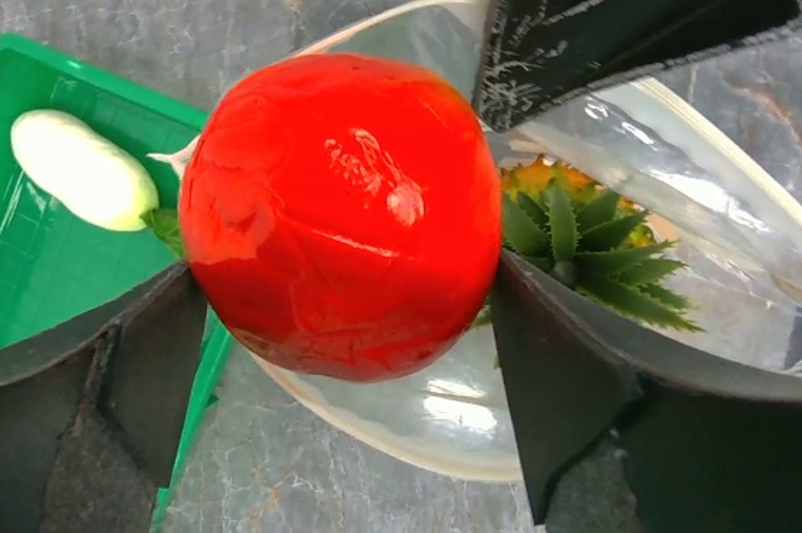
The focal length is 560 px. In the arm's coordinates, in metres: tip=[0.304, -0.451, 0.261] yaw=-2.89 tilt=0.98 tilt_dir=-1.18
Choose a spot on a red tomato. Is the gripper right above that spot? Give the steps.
Red tomato: at (340, 208)
Where the gripper would land: (347, 262)
Offset right in the picture ≈ 0.008 m
Offset up in the picture ≈ 0.011 m
Picture right, in the arm's axes = (cos(yaw), sin(yaw)) = (cos(-2.89), sin(-2.89)) = (-0.969, -0.249)
Picture up, in the arm's axes = (-sin(yaw), cos(yaw)) = (0.249, -0.969)
Move = offset right · picture right + offset up · picture up = 0.008 · (-0.969, -0.249) + 0.011 · (0.249, -0.969) = (-0.005, -0.013) m
Goal = tip + move = (0.304, -0.451) + (-0.005, -0.013) = (0.299, -0.464) m
Length of the move = √((-0.005)² + (-0.013)²) = 0.014 m
Lined up (within 0.02 m)? 0.014 < 0.02, so yes
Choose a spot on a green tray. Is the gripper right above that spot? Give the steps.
Green tray: at (0, 265)
Where the gripper would land: (347, 262)
Offset right in the picture ≈ -0.343 m
Offset up in the picture ≈ -0.012 m
Picture right, in the arm's axes = (cos(yaw), sin(yaw)) = (cos(-2.89), sin(-2.89)) = (-0.969, -0.249)
Picture up, in the arm's axes = (-sin(yaw), cos(yaw)) = (0.249, -0.969)
Move = offset right · picture right + offset up · picture up = -0.343 · (-0.969, -0.249) + (-0.012) · (0.249, -0.969) = (0.329, 0.097) m
Goal = tip + move = (0.304, -0.451) + (0.329, 0.097) = (0.633, -0.354) m
Length of the move = √(0.329² + 0.097²) = 0.343 m
Lined up (within 0.02 m)? 0.343 ≥ 0.02, so no
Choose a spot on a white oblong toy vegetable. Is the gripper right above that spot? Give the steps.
White oblong toy vegetable: at (103, 184)
Where the gripper would land: (347, 262)
Offset right in the picture ≈ -0.215 m
Offset up in the picture ≈ 0.046 m
Picture right, in the arm's axes = (cos(yaw), sin(yaw)) = (cos(-2.89), sin(-2.89)) = (-0.969, -0.249)
Picture up, in the arm's axes = (-sin(yaw), cos(yaw)) = (0.249, -0.969)
Move = offset right · picture right + offset up · picture up = -0.215 · (-0.969, -0.249) + 0.046 · (0.249, -0.969) = (0.220, 0.009) m
Goal = tip + move = (0.304, -0.451) + (0.220, 0.009) = (0.524, -0.442) m
Length of the move = √(0.220² + 0.009²) = 0.220 m
Lined up (within 0.02 m)? 0.220 ≥ 0.02, so no
